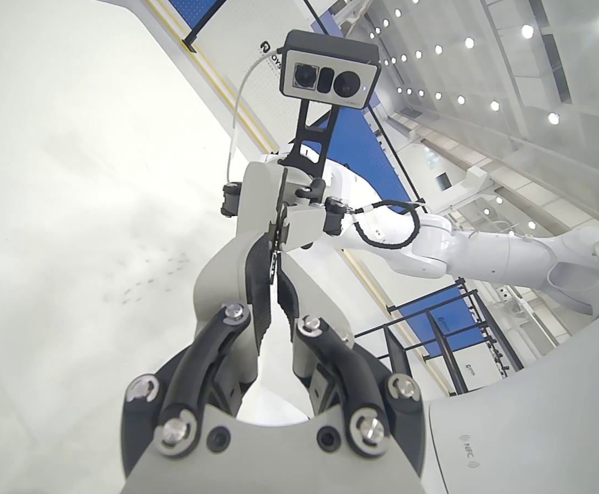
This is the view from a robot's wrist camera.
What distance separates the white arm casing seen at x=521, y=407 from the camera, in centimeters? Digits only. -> 33
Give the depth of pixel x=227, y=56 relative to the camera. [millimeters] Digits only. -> 2565
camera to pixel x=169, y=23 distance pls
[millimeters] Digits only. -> 2394
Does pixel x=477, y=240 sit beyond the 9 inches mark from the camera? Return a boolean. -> True
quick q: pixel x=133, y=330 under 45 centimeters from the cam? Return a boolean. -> True
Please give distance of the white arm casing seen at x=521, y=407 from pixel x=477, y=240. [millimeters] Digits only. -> 253
